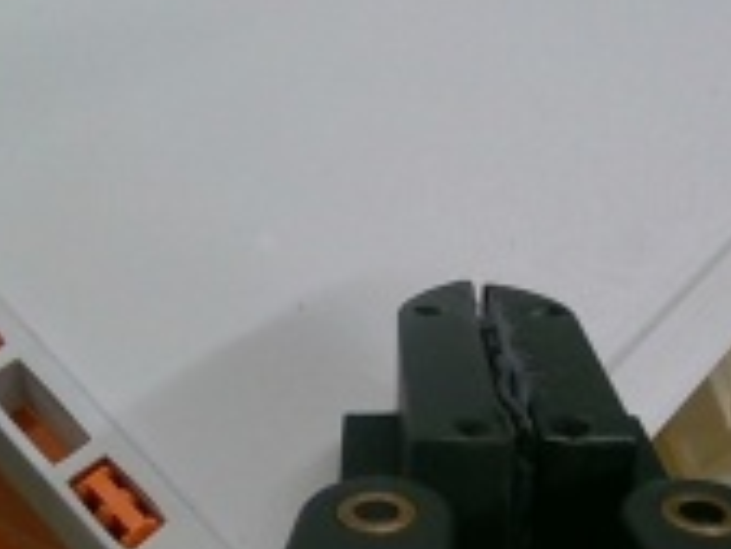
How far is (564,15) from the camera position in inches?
6.10

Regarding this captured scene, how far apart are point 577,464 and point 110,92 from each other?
0.074m

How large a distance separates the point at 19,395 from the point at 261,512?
26mm

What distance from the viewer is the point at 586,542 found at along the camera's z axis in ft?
0.257

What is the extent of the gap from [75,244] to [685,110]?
9.2cm

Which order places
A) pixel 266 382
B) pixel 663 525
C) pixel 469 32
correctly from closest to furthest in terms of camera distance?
pixel 663 525 → pixel 266 382 → pixel 469 32

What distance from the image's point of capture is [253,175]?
0.375ft

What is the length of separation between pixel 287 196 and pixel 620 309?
1.63 inches

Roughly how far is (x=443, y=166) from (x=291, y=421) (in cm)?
4.6

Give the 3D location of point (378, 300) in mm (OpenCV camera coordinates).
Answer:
(1, 3, 105)

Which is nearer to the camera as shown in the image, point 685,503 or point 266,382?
point 685,503

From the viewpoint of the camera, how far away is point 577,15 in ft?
0.511

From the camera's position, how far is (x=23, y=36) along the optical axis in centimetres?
12.1

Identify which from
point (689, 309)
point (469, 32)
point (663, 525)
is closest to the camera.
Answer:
point (663, 525)

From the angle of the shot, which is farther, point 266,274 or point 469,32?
point 469,32

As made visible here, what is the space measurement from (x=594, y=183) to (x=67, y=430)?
7.5 centimetres

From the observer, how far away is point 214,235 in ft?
0.345

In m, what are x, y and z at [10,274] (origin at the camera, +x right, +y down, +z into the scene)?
(-0.036, 0.000, 0.096)

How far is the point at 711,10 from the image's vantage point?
0.541 feet

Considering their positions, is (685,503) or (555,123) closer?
(685,503)

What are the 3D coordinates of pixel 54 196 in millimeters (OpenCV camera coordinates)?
(-34, -8, 103)

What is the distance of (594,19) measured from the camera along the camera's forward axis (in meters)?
0.156

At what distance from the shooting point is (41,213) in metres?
0.101
